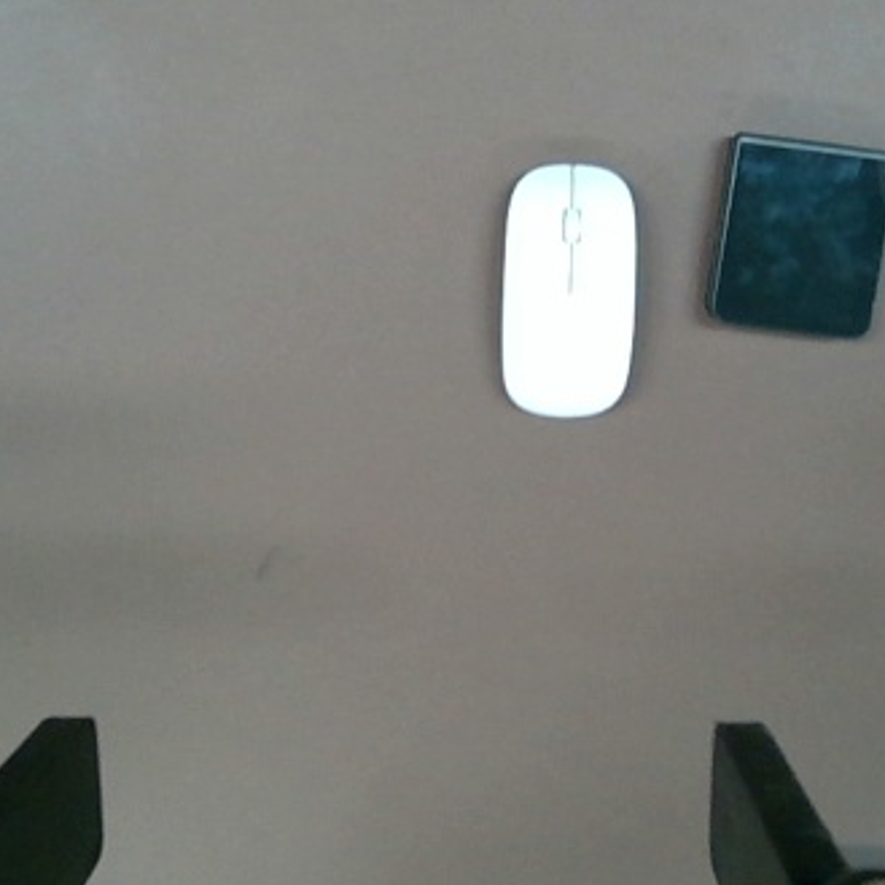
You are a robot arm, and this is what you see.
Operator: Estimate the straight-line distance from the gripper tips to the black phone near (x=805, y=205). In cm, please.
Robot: 36.0 cm
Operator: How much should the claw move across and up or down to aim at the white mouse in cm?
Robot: 5.4 cm right, then 11.2 cm up
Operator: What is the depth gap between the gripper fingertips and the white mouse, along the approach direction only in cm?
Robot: 29.8 cm
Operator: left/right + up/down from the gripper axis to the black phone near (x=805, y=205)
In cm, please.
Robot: 15.6 cm right, then 11.5 cm up
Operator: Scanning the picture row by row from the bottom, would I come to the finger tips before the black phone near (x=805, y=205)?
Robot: yes
